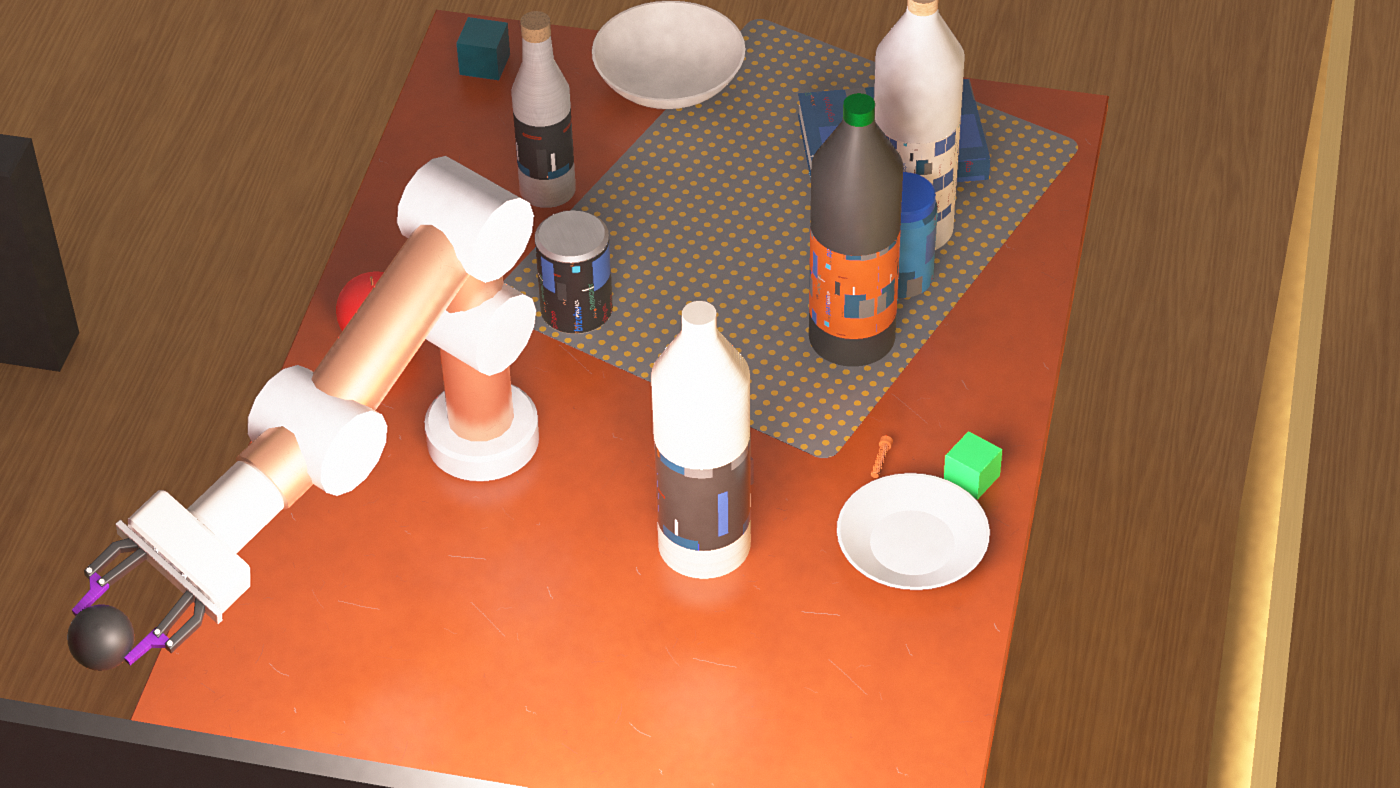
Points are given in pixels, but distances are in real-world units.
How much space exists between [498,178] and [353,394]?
0.597 metres

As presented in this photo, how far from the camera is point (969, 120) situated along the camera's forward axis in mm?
3135

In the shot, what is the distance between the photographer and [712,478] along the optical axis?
2.646 m

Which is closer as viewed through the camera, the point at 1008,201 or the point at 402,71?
the point at 1008,201

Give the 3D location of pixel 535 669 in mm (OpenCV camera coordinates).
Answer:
(-151, 253, 2679)

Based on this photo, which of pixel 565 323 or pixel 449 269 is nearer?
pixel 449 269

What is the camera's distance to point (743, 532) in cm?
273.2

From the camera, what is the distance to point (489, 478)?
9.286 feet

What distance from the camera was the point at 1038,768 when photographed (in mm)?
3395

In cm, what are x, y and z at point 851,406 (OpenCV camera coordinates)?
(15.0, 1.2, 289.5)

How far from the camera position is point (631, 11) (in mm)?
3248

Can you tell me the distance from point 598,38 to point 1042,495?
88.4cm

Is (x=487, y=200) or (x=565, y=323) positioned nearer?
(x=487, y=200)

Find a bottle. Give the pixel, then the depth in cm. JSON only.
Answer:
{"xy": [855, 239], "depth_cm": 280.3}

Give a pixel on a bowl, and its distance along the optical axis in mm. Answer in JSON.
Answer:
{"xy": [668, 53], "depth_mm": 3258}

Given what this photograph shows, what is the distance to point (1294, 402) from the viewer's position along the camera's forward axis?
8.583 feet

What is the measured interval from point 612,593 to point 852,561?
0.744 ft

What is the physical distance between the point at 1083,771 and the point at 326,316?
3.458 feet

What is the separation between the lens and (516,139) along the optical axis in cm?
305.3
